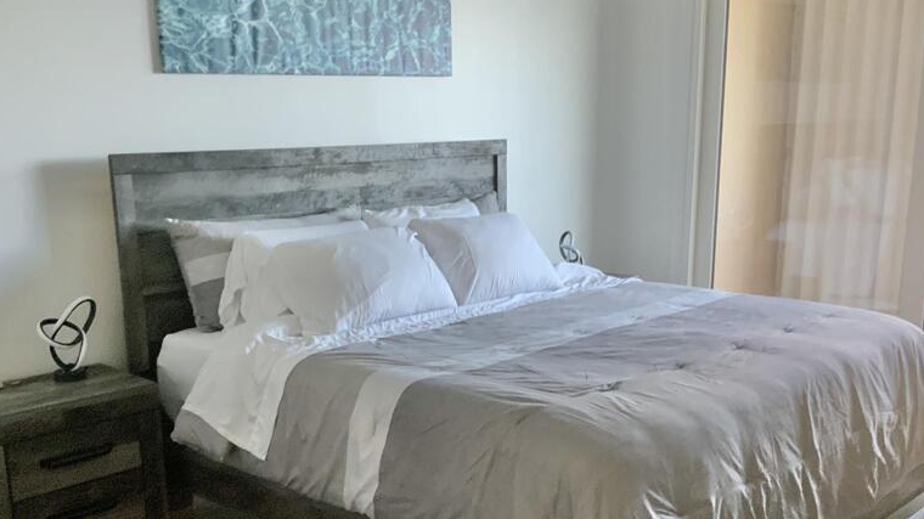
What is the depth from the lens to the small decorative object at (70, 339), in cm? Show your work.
Edge pixels: (79, 297), (79, 380)
Physical size parallel to the image plane ≈ 27.8 cm
Size in the image = 380 − 297 = 83 px
Focal length ≈ 1040 px
Distance from the camera = focal length × physical size / size in the image = 1040 × 27.8 / 83 = 348.3 cm
